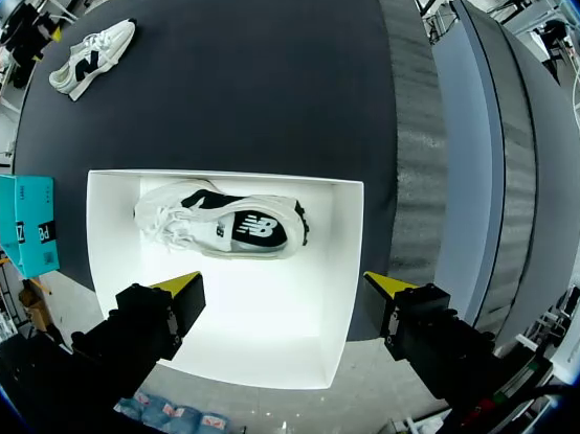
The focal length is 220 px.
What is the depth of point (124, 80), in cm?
37.1
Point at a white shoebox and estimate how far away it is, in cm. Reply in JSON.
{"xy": [270, 328], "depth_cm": 36.6}
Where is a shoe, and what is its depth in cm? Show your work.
Location: (186, 213)
Opposite edges: (213, 257), (226, 194)
Span in the image = √((226 - 213)² + (257 - 194)²) = 64 px
Real span ≈ 9.0 cm
Distance = focal length × real span / span in the image = 220 × 9.0 / 64 = 30.9 cm
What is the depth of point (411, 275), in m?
0.362
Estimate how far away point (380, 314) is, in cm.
8.0
